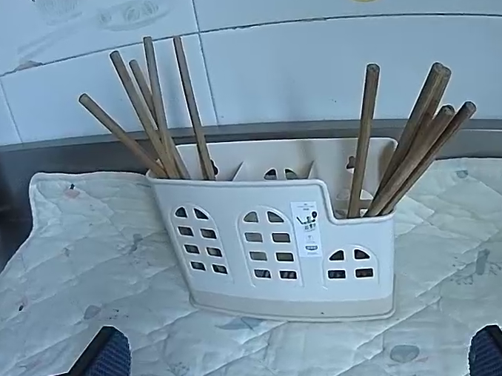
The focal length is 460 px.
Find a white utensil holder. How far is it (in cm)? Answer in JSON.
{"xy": [262, 240], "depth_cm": 35.3}
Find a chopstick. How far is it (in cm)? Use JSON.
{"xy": [209, 166], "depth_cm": 39.4}
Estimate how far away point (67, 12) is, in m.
0.456
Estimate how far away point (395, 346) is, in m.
0.353
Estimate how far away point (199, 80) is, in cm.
47.7
